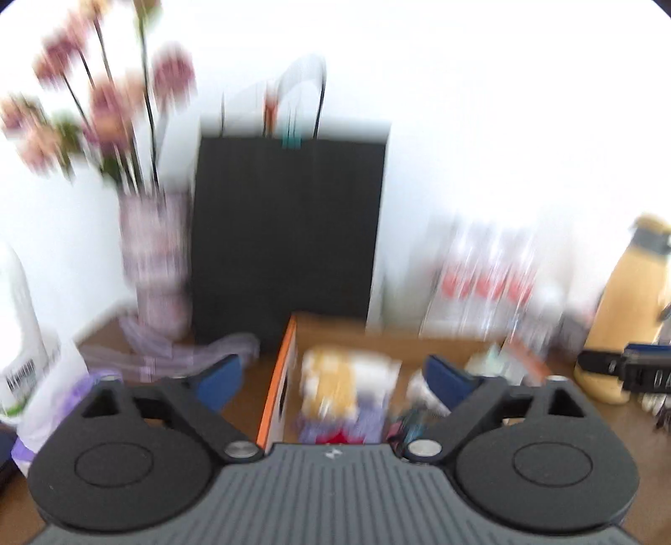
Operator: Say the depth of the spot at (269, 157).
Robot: 36.7 cm
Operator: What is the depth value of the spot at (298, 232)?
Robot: 39.0 cm
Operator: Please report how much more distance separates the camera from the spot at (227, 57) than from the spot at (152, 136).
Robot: 7.7 cm
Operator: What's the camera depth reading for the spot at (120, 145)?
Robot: 29.1 cm
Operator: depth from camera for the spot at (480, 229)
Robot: 46.8 cm
